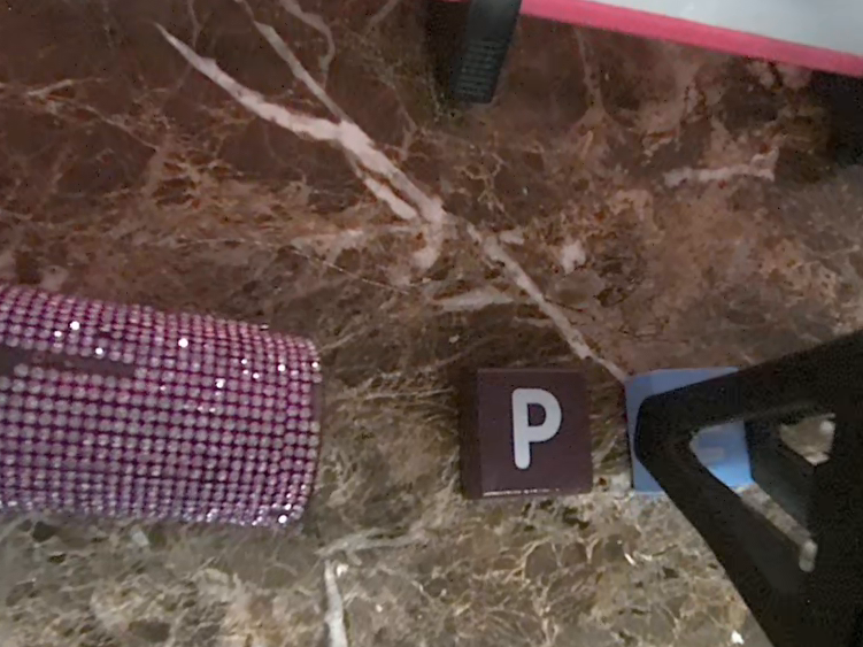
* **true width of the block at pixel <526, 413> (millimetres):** 31
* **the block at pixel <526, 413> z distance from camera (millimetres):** 185
